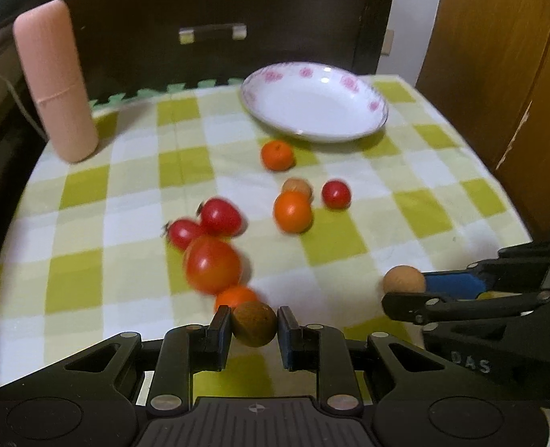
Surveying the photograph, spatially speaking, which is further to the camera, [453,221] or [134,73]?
[134,73]

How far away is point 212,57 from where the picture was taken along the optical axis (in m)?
0.391

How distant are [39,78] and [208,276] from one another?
25.6 cm

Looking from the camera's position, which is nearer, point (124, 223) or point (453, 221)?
point (124, 223)

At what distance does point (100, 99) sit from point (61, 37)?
0.209m

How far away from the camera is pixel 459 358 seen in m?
0.092

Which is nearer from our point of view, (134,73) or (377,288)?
(377,288)

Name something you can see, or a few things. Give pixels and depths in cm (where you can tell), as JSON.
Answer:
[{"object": "orange", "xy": [236, 297]}, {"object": "dark brown round fruit", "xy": [253, 324], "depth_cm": 13.6}]

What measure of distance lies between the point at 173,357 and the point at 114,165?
28.3cm

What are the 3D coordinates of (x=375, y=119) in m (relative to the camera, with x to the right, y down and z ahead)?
(0.126, -0.131, 0.345)

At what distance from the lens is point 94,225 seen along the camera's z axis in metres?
0.243

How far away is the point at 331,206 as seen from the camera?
0.899 feet

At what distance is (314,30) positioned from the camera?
389mm

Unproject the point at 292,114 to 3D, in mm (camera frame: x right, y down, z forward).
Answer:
(23, -138, 362)

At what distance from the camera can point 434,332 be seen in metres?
0.107

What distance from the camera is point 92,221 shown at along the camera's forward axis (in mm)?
245

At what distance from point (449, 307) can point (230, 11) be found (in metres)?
0.426

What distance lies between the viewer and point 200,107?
37.2 cm
